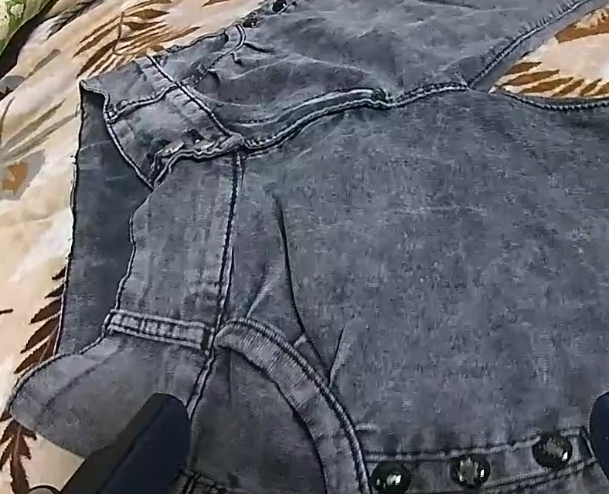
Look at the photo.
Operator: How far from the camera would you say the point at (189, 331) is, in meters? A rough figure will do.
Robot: 0.21 meters or so.
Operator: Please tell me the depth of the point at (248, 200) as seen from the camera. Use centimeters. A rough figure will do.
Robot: 24 centimeters.
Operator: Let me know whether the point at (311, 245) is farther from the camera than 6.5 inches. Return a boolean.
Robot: True
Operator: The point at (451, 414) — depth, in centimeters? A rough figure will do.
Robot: 17 centimeters from the camera.
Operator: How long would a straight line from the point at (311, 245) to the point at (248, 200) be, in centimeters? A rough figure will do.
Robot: It's about 5 centimeters.
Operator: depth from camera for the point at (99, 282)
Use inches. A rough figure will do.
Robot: About 10 inches from the camera.
